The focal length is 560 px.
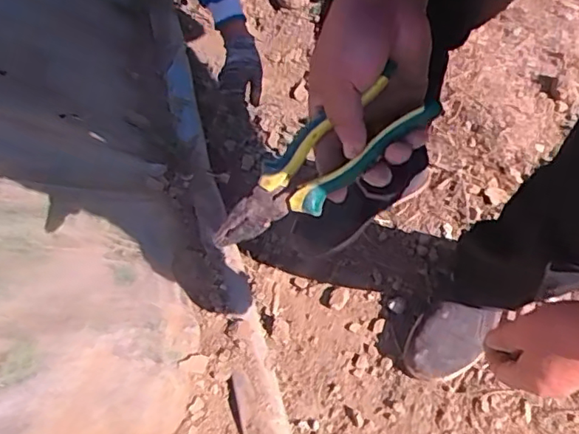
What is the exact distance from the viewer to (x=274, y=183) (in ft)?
1.443

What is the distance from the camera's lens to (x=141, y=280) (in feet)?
2.777

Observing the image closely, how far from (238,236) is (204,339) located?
0.401 meters

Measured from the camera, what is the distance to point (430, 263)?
0.895m

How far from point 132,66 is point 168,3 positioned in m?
0.291

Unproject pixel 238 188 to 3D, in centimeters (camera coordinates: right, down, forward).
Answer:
(-9.2, -5.2, 101.9)

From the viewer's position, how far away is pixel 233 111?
116.6cm

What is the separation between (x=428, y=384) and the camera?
0.796 m

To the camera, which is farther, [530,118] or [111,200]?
[530,118]

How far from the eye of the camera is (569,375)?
0.435 m

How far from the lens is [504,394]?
0.773 m

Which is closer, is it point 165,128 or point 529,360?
point 529,360

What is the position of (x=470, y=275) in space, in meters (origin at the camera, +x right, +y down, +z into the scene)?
(0.232, 0.076, 0.719)

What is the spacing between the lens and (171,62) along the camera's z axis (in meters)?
1.210

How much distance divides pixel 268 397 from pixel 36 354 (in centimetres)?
30.8

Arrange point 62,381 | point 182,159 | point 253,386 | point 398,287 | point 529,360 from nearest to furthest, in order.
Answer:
point 529,360, point 62,381, point 253,386, point 398,287, point 182,159

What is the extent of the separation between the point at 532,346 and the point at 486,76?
2.622ft

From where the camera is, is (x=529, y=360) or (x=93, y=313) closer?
(x=529, y=360)

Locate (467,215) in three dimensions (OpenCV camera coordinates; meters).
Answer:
(0.299, -0.002, 0.936)

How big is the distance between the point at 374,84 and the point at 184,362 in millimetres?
524

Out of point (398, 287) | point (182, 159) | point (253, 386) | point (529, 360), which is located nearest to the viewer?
point (529, 360)

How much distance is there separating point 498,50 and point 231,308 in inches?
31.13

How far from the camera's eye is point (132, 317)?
0.790 metres
